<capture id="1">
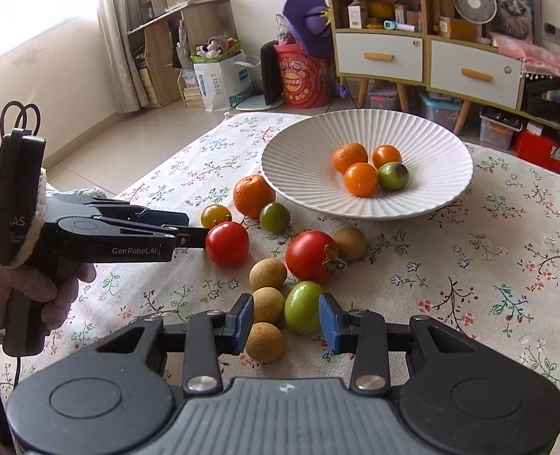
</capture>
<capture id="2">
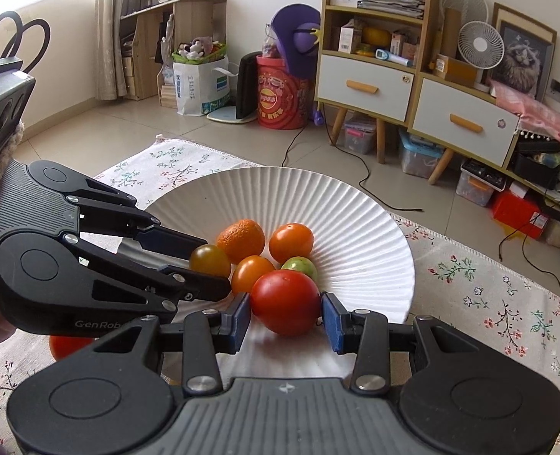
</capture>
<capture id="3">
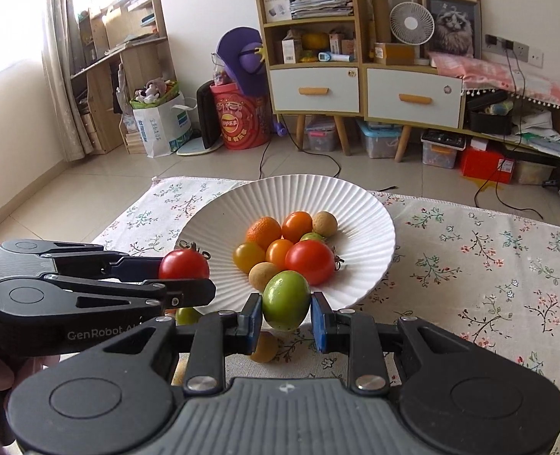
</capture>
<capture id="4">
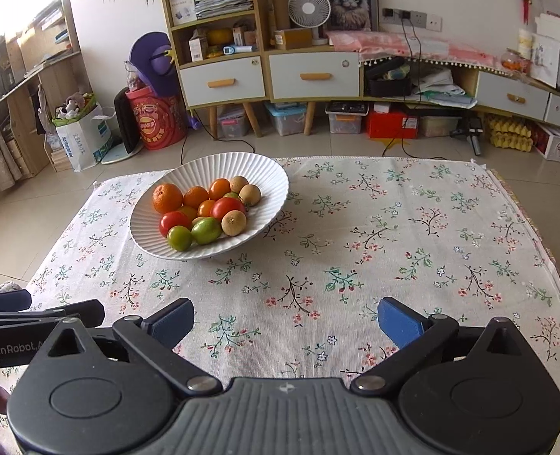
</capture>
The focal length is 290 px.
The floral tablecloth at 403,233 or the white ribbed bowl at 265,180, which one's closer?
the floral tablecloth
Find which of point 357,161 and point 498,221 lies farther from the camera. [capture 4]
point 357,161
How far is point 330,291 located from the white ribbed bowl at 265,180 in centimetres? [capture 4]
about 17.1 centimetres
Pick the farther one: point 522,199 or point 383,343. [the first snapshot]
point 522,199
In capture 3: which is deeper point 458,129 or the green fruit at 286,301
point 458,129
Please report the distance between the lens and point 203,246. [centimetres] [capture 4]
about 29.7 centimetres
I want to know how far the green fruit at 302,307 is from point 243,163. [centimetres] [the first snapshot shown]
about 23.7 centimetres
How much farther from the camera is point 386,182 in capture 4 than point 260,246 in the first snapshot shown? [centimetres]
14.6 centimetres
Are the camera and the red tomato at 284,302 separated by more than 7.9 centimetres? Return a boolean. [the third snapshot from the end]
true
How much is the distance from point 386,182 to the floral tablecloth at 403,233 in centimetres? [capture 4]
about 10.5 centimetres
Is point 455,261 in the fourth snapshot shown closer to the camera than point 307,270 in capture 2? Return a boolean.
false
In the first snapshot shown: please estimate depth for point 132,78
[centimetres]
about 173.4 centimetres
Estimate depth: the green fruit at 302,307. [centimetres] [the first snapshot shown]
about 16.9 centimetres
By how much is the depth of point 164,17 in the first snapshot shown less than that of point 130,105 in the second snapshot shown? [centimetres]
35.2 centimetres
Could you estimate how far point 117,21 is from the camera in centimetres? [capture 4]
about 103.0 centimetres
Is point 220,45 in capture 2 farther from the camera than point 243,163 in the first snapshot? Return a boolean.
true
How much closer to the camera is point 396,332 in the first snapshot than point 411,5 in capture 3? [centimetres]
64.5 centimetres
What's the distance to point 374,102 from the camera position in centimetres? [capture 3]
about 94.7 centimetres
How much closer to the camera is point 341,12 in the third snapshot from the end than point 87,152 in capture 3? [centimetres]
93.6 centimetres
